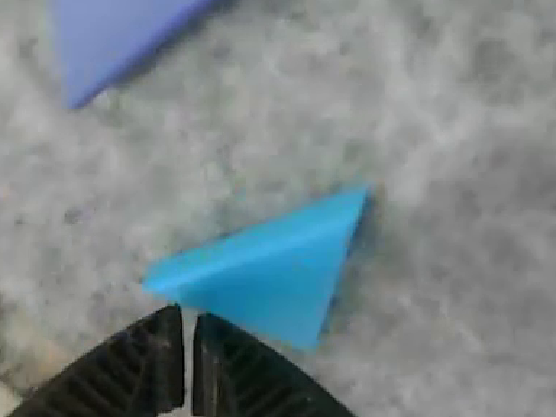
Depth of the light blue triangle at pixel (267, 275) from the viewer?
It's 10.9 cm away.

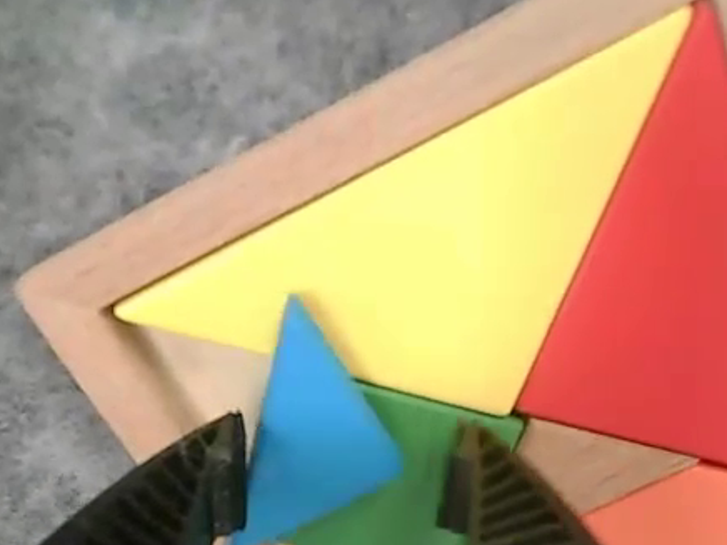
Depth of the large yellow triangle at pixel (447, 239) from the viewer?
It's 12.1 cm away.

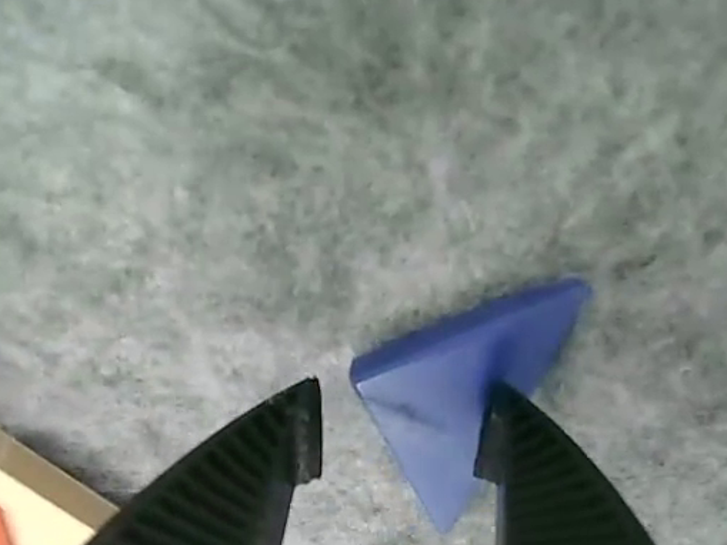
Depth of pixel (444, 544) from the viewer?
It's 14.5 cm away.

